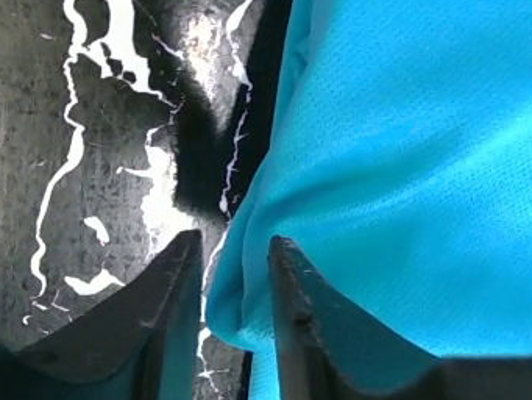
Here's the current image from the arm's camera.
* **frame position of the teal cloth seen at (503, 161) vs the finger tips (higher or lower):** higher
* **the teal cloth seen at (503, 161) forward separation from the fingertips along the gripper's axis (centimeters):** 2.6
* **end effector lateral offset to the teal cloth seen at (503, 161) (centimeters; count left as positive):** -7.1
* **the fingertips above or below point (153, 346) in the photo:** above
